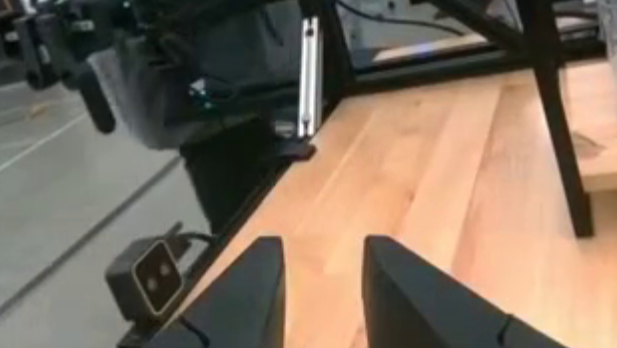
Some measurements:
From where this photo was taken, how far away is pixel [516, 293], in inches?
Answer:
Around 15.2 in.
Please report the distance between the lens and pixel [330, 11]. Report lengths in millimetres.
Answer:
Its depth is about 764 mm.
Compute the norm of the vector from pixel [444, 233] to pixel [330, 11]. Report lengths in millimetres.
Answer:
The distance is about 385 mm.
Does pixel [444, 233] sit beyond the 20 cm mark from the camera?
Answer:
yep
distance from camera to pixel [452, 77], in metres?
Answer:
0.768 m or so.
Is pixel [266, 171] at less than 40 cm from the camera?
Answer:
nope
